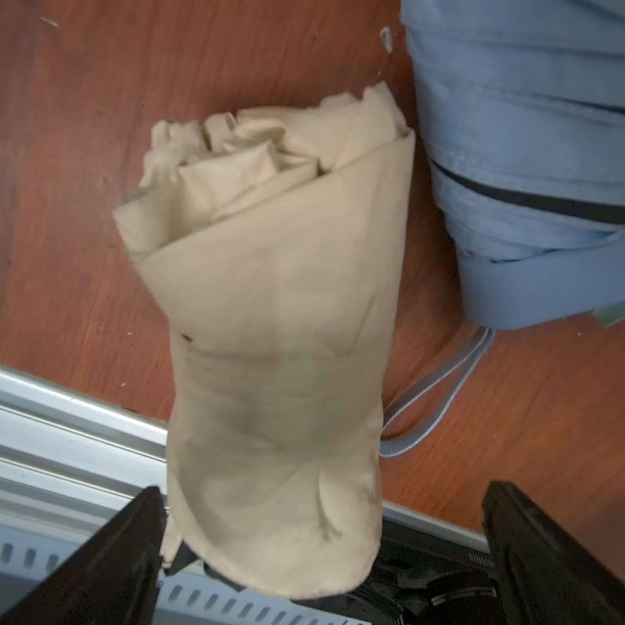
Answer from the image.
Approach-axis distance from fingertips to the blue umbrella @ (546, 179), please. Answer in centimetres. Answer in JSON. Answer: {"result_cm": 3}
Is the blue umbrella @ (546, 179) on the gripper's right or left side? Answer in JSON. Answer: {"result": "right"}
